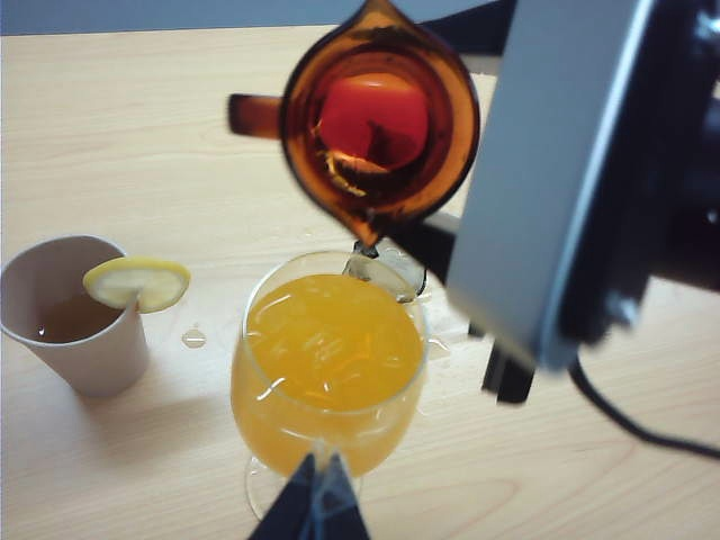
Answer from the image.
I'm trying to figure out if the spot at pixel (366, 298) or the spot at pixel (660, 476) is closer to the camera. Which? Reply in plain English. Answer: It looks like the spot at pixel (366, 298) is nearer.
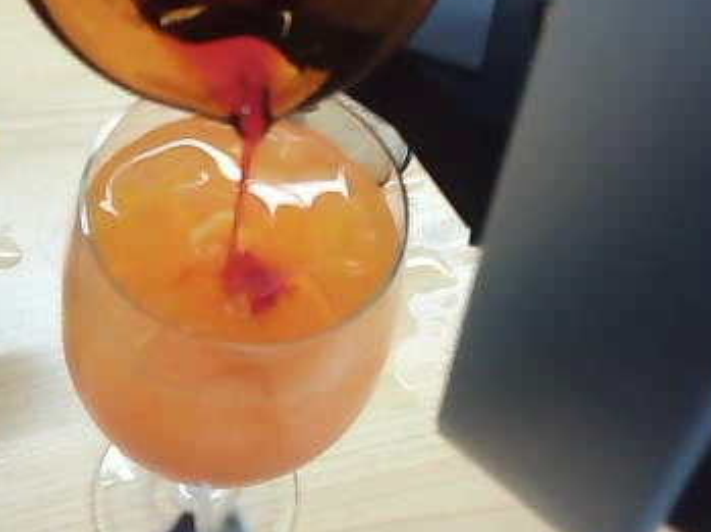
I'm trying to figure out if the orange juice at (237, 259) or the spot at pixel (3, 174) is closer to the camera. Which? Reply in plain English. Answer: It looks like the orange juice at (237, 259) is nearer.
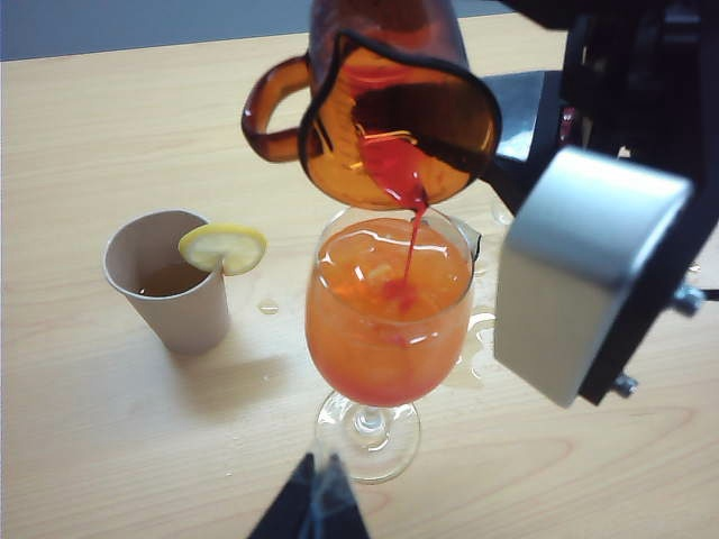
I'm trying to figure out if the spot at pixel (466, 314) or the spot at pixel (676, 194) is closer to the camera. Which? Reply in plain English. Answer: It looks like the spot at pixel (676, 194) is nearer.
